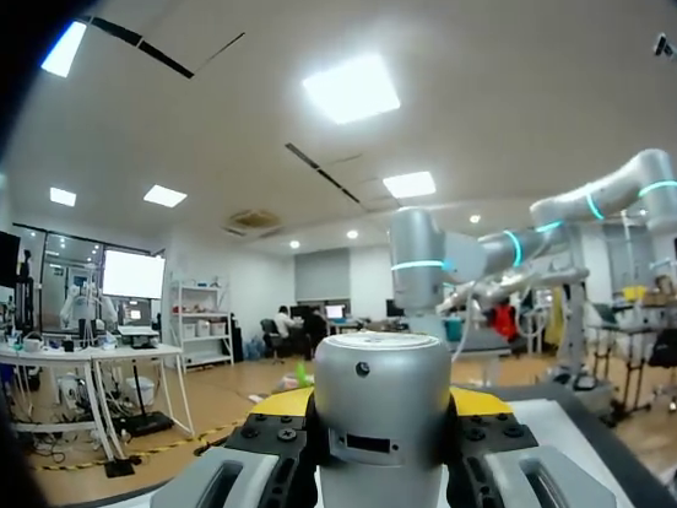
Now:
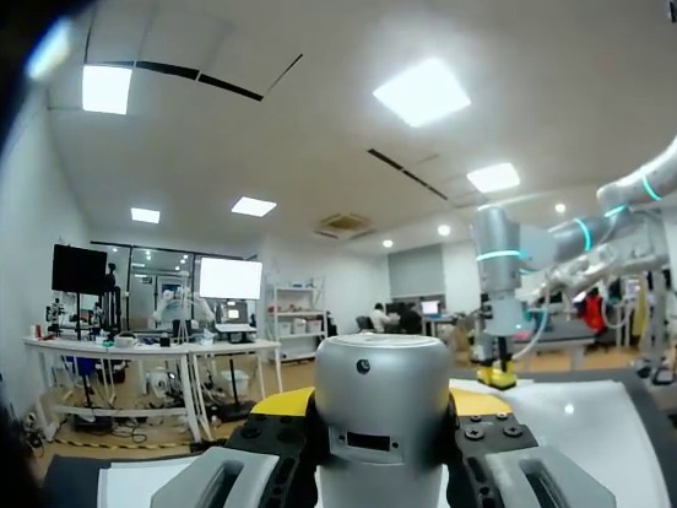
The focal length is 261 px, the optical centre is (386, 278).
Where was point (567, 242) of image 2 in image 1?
[496, 254]
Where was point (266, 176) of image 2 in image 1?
[181, 163]
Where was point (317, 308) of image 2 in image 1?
[221, 310]
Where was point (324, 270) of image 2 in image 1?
[229, 269]
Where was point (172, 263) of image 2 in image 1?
[84, 253]
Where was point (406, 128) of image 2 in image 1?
[330, 125]
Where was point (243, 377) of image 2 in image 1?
[148, 385]
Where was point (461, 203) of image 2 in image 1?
[373, 207]
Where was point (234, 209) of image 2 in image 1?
[147, 197]
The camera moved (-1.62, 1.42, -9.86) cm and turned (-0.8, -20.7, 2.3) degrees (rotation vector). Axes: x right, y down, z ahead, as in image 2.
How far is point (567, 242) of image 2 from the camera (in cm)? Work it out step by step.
Match in image 1: (496, 254)
Lens distortion: too large to triangulate
Depth by eye ≈ 51.8 cm
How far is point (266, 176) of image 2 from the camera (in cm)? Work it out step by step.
Match in image 1: (181, 163)
Lens distortion: too large to triangulate
Depth by eye ≈ 276.1 cm
